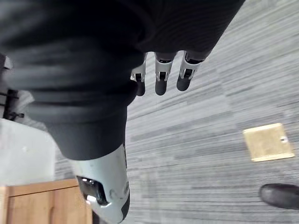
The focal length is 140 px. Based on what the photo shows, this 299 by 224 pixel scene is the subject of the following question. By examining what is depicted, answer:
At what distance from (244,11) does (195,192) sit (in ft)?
2.667

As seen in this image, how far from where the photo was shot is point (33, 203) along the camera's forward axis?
537mm

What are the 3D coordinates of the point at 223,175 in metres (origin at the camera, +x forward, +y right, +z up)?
(0.530, 0.293, -0.222)

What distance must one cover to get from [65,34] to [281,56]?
0.723m

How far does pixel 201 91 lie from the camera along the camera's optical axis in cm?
64.4

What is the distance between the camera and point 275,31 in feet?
1.736

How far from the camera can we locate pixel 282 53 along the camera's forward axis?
1.647ft

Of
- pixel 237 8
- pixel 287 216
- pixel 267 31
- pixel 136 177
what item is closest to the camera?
pixel 237 8

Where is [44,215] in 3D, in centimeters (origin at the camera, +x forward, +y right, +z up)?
(55.5, -40.2, -39.7)

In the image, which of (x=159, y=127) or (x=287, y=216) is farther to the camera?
(x=159, y=127)

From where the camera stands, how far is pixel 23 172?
966 millimetres

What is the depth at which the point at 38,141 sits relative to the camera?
3.665ft

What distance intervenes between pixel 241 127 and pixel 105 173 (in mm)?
599

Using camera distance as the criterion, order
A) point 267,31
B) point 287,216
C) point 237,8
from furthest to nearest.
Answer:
point 267,31 → point 287,216 → point 237,8

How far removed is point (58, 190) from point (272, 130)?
34.83 inches

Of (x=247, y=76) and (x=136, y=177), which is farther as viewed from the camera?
(x=136, y=177)

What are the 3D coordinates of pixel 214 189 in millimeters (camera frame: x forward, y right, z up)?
(536, 264, -279)

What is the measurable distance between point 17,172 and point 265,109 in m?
1.424

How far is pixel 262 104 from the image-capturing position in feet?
1.658

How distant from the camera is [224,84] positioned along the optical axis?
0.596 metres

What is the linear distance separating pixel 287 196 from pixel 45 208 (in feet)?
2.812

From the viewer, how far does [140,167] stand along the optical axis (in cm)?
74.8

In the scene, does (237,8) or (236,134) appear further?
(236,134)
